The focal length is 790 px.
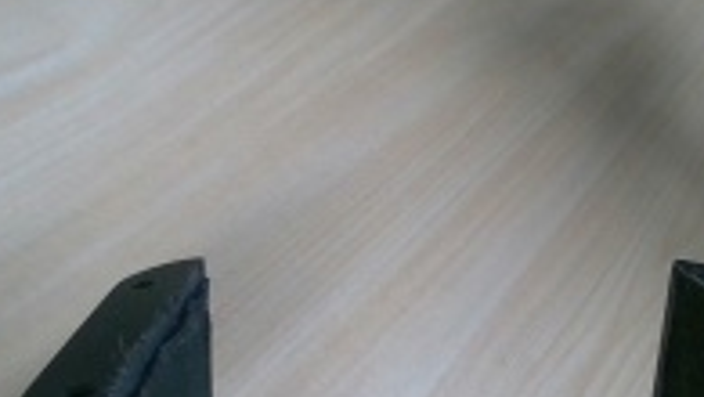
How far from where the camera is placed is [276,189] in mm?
205

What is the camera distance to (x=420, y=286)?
0.710 feet

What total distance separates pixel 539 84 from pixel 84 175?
17.1cm

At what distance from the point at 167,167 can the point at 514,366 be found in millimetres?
111

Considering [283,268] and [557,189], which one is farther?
[557,189]

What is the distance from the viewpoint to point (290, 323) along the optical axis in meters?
0.190

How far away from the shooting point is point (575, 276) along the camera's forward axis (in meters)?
0.253

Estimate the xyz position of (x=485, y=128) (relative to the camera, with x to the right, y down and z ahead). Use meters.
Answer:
(0.044, -0.023, 0.260)

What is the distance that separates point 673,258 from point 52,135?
21.8 centimetres

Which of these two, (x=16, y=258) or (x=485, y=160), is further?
(x=485, y=160)

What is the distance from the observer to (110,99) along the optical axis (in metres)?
0.191

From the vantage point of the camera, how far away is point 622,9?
34.2cm

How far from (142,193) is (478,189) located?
0.107m

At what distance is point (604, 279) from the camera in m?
0.260

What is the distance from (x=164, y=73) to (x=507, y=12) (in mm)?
144

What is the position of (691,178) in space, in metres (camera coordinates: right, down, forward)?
(0.138, -0.008, 0.316)

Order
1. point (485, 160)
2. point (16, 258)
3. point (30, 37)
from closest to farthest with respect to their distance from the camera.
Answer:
1. point (16, 258)
2. point (30, 37)
3. point (485, 160)

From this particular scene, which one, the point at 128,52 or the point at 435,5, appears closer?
the point at 128,52

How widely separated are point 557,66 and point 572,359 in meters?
0.116

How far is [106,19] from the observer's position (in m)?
0.200

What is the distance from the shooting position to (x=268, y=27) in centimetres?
22.8

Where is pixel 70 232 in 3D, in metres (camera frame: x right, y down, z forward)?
(-0.061, 0.008, 0.171)

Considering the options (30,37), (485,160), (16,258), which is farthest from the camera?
(485,160)
